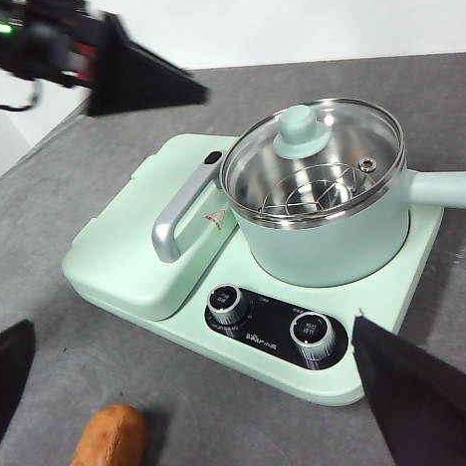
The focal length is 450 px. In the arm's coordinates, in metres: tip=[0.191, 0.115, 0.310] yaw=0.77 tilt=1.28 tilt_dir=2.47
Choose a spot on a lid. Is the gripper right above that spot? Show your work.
Lid: pixel (310, 162)
Spot straight below the gripper: below the picture
Gap right in the picture ≈ 0.052 m
Gap up in the picture ≈ 0.256 m
Picture right, in the arm's axes = (cos(yaw), sin(yaw)) = (cos(0.77), sin(0.77)) = (0.718, 0.696)
Picture up, in the arm's axes = (-sin(yaw), cos(yaw)) = (-0.696, 0.718)
Move = gap right × picture right + gap up × picture up = 0.052 × (0.718, 0.696) + 0.256 × (-0.696, 0.718) = (-0.141, 0.220) m
Target = tip + move = (0.191, 0.115) + (-0.141, 0.220) = (0.050, 0.335) m
Distance to move = √((-0.141)² + 0.220²) = 0.261 m
Lined up (within 0.02 m)? 0.261 ≥ 0.02, so no
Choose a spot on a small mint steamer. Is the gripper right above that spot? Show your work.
Small mint steamer: pixel (325, 238)
Spot straight below the gripper: below the picture
Gap right in the picture ≈ 0.044 m
Gap up in the picture ≈ 0.195 m
Picture right, in the arm's axes = (cos(yaw), sin(yaw)) = (cos(0.77), sin(0.77)) = (0.718, 0.696)
Picture up, in the arm's axes = (-sin(yaw), cos(yaw)) = (-0.696, 0.718)
Move = gap right × picture right + gap up × picture up = 0.044 × (0.718, 0.696) + 0.195 × (-0.696, 0.718) = (-0.104, 0.171) m
Target = tip + move = (0.191, 0.115) + (-0.104, 0.171) = (0.087, 0.286) m
Distance to move = √((-0.104)² + 0.171²) = 0.200 m
Lined up (within 0.02 m)? 0.200 ≥ 0.02, so no
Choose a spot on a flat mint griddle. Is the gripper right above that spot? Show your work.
Flat mint griddle: pixel (136, 238)
Spot straight below the gripper: below the picture
Gap right in the picture ≈ -0.144 m
Gap up in the picture ≈ 0.297 m
Picture right, in the arm's axes = (cos(yaw), sin(yaw)) = (cos(0.77), sin(0.77)) = (0.718, 0.696)
Picture up, in the arm's axes = (-sin(yaw), cos(yaw)) = (-0.696, 0.718)
Move = gap right × picture right + gap up × picture up = -0.144 × (0.718, 0.696) + 0.297 × (-0.696, 0.718) = (-0.310, 0.113) m
Target = tip + move = (0.191, 0.115) + (-0.310, 0.113) = (-0.119, 0.228) m
Distance to move = √((-0.310)² + 0.113²) = 0.330 m
Lined up (within 0.02 m)? 0.330 ≥ 0.02, so no
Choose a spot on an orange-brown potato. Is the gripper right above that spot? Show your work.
Orange-brown potato: pixel (108, 437)
Spot straight below the gripper: below the picture
Gap right in the picture ≈ -0.178 m
Gap up in the picture ≈ 0.109 m
Picture right, in the arm's axes = (cos(yaw), sin(yaw)) = (cos(0.77), sin(0.77)) = (0.718, 0.696)
Picture up, in the arm's axes = (-sin(yaw), cos(yaw)) = (-0.696, 0.718)
Move = gap right × picture right + gap up × picture up = -0.178 × (0.718, 0.696) + 0.109 × (-0.696, 0.718) = (-0.204, -0.046) m
Target = tip + move = (0.191, 0.115) + (-0.204, -0.046) = (-0.013, 0.069) m
Distance to move = √((-0.204)² + (-0.046)²) = 0.209 m
Lined up (within 0.02 m)? 0.209 ≥ 0.02, so no
